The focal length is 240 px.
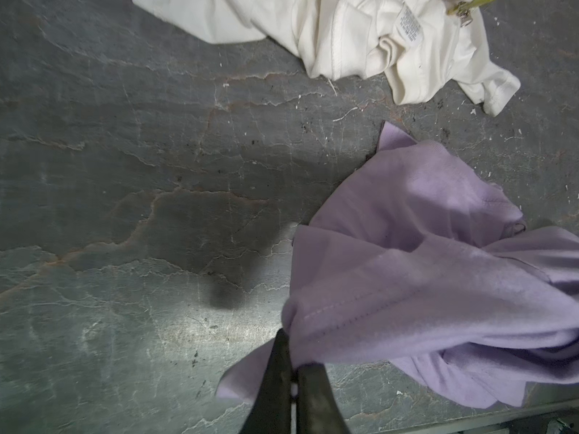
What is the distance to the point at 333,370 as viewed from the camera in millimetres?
226

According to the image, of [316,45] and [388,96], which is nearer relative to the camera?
[316,45]

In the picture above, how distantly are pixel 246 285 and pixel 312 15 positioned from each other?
20.0 cm

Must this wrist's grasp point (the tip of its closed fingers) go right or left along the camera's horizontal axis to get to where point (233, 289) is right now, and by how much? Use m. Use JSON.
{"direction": "left", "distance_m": 0.045}

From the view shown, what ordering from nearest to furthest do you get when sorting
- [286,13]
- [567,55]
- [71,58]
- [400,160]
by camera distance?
1. [71,58]
2. [286,13]
3. [400,160]
4. [567,55]

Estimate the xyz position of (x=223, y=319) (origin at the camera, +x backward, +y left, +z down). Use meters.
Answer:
(-0.188, 0.049, 0.072)

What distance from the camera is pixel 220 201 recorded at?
186mm

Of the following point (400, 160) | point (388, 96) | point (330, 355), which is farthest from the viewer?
point (388, 96)

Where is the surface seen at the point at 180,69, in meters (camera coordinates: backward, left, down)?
(-0.174, 0.079, -0.100)

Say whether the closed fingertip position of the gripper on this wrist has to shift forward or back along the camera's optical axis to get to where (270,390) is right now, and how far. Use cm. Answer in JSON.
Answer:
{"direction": "back", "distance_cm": 2.6}

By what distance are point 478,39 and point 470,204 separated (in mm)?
217

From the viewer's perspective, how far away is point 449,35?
23.6 cm

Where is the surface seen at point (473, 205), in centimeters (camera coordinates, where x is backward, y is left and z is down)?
(-19.4, -15.1, -0.9)

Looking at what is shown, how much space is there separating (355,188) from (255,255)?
0.329 feet

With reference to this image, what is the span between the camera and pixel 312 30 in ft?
0.597

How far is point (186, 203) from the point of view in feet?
0.582

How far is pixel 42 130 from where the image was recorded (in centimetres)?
14.7

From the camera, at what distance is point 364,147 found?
237 millimetres

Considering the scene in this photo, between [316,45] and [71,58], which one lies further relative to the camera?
[316,45]

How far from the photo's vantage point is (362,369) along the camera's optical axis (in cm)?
23.8

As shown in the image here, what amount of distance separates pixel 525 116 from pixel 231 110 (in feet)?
1.443

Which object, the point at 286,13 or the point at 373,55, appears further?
the point at 373,55

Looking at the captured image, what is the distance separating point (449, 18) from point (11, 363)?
16.50 inches

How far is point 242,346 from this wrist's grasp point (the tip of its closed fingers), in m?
0.115

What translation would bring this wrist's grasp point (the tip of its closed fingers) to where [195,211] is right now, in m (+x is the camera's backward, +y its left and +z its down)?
(-0.084, 0.070, -0.051)

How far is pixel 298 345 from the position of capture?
0.078m

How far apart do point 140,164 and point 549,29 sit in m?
0.632
